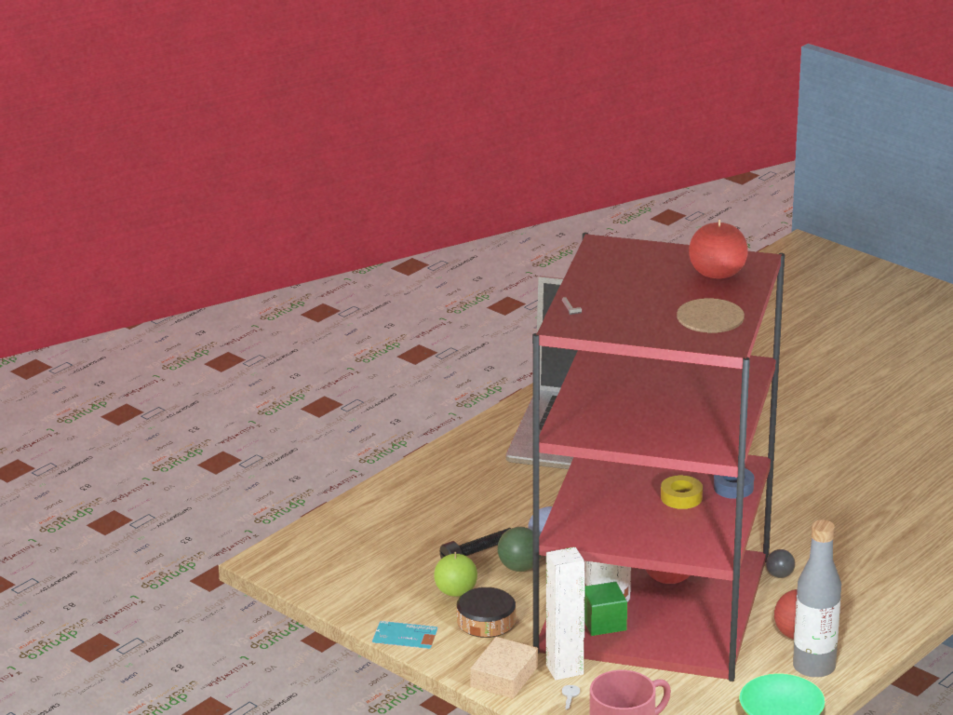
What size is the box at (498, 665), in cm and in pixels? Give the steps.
Actual size ≈ 7.6 cm
Edge pixels: (477, 660), (530, 674)
Size in pixels = √((530 − 477)² + (674 − 660)²) = 55 px
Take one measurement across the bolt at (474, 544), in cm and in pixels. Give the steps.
Actual size ≈ 9.6 cm
Edge pixels: (439, 552), (499, 539)
Size in pixels = √((499 − 439)² + (552 − 539)²) = 61 px
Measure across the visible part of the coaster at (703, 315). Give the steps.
Actual size ≈ 8.6 cm
Edge pixels: (677, 315), (743, 315)
Size in pixels = 743 − 677 = 66 px
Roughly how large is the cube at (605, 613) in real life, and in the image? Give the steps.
Actual size ≈ 6.8 cm
Edge pixels: (601, 584), (608, 632)
Size in pixels = √((608 − 601)² + (632 − 584)²) = 49 px
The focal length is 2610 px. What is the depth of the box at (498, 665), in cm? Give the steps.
Distance = focal length × actual size ÷ size in pixels = 2610 × 7.6 ÷ 55 = 360.7 cm
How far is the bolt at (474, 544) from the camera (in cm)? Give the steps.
Distance = focal length × actual size ÷ size in pixels = 2610 × 9.6 ÷ 61 = 410.8 cm
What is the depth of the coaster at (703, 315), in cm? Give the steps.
Distance = focal length × actual size ÷ size in pixels = 2610 × 8.6 ÷ 66 = 340.1 cm
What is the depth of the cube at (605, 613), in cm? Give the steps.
Distance = focal length × actual size ÷ size in pixels = 2610 × 6.8 ÷ 49 = 362.2 cm
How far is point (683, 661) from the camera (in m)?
3.637
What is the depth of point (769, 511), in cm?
383.2
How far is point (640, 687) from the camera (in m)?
3.509
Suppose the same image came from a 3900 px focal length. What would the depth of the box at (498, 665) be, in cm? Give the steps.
Distance = focal length × actual size ÷ size in pixels = 3900 × 7.6 ÷ 55 = 538.9 cm
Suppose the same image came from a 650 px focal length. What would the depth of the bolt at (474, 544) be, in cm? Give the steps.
Distance = focal length × actual size ÷ size in pixels = 650 × 9.6 ÷ 61 = 102.3 cm
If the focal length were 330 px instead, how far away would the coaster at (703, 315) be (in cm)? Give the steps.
Distance = focal length × actual size ÷ size in pixels = 330 × 8.6 ÷ 66 = 43.0 cm
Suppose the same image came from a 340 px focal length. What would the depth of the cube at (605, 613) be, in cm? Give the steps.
Distance = focal length × actual size ÷ size in pixels = 340 × 6.8 ÷ 49 = 47.2 cm
